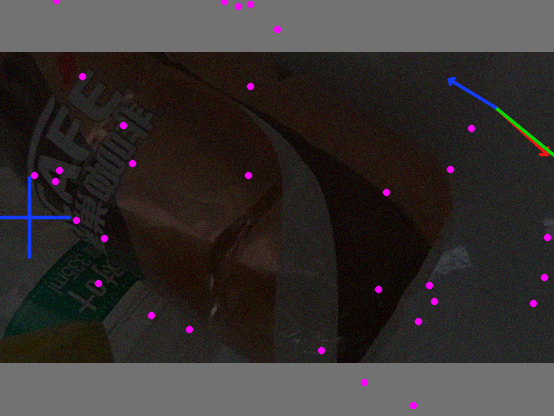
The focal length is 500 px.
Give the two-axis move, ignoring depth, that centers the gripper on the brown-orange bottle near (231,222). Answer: 2.0 cm to the left, 2.7 cm up.
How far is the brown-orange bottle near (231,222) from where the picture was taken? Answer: 8.4 cm.
